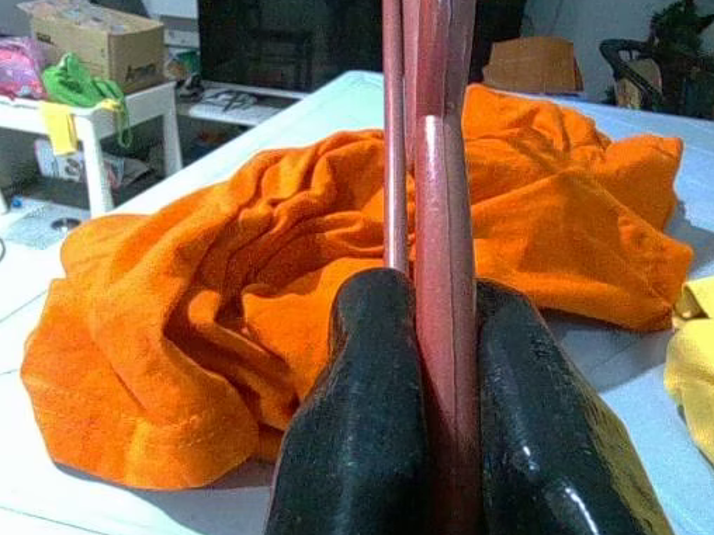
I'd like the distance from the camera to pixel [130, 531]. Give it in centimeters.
16.0 centimeters
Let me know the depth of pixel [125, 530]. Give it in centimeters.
16.0 centimeters
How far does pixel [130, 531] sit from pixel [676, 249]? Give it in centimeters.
26.7 centimeters
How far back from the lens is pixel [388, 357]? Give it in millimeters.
65 millimeters
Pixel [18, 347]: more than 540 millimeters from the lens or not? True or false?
False
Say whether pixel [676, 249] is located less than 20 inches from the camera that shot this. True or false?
True
